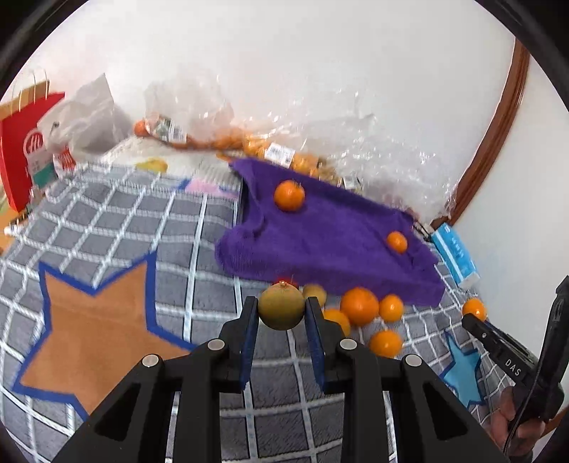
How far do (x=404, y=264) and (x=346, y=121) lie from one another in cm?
33.3

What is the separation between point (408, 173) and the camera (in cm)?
38.9

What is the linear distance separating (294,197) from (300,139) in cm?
20.6

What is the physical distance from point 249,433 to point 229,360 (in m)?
0.087

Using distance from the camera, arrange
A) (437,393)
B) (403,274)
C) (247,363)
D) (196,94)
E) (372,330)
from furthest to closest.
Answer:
(403,274), (196,94), (372,330), (247,363), (437,393)

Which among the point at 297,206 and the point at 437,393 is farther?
the point at 297,206

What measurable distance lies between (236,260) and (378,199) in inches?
15.52

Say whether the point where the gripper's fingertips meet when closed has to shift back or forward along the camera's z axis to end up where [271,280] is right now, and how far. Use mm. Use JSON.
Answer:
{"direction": "forward", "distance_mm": 70}

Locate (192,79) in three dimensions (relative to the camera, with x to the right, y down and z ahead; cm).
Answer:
(-13.0, -24.7, 23.2)

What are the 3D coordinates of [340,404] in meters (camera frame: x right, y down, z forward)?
(0.047, 0.123, 0.136)

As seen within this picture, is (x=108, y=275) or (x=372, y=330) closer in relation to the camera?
(x=108, y=275)

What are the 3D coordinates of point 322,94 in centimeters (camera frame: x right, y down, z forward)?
(8.2, -30.3, 35.2)

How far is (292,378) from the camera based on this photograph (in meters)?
0.143

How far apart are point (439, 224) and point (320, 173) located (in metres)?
0.557

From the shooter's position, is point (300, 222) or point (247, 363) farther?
point (300, 222)

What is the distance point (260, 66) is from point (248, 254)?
43.5 cm

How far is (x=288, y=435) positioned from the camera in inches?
4.28

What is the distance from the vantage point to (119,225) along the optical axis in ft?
0.596

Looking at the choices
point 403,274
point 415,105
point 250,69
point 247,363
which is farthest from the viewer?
point 415,105

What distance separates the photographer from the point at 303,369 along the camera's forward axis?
5.96 inches

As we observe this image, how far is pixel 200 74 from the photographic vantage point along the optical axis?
232mm

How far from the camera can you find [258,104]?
416 millimetres

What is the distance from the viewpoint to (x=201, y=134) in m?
0.301

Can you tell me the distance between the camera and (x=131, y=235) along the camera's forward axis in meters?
0.179

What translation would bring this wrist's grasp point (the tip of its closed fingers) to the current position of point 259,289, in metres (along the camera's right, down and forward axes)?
(-0.020, 0.003, 0.067)

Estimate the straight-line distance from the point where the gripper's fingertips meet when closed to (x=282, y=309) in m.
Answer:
0.025

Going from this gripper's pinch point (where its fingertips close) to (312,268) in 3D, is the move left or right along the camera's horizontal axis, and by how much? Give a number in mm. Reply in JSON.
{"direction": "right", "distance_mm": 29}
